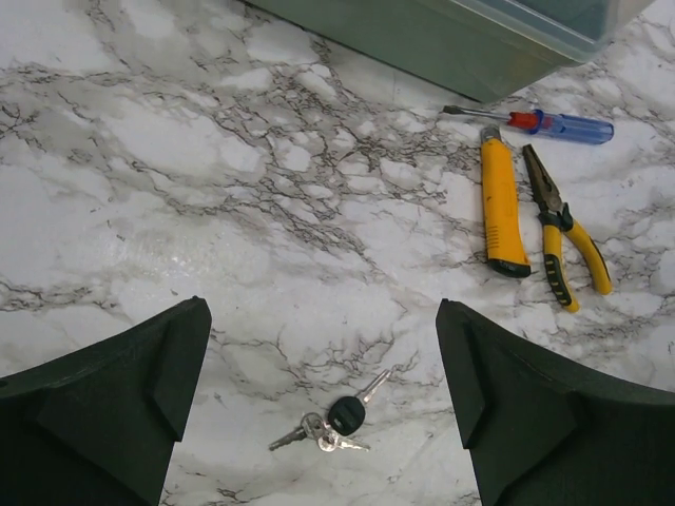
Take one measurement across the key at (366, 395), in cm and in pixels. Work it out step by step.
Physical span ≈ 6.3 cm
Opposite edges: (334, 428), (390, 371)
Span in the image = √((390 − 334)² + (428 − 371)²) = 80 px
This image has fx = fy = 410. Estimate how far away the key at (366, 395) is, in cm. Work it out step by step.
Distance = focal length × physical span ÷ span in the image = 410 × 6.3 ÷ 80 = 32.3 cm
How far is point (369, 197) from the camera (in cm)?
34.8
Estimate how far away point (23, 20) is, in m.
0.289
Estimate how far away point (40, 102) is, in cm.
28.7
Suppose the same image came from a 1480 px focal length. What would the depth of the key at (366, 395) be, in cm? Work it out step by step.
Distance = focal length × physical span ÷ span in the image = 1480 × 6.3 ÷ 80 = 116.5 cm
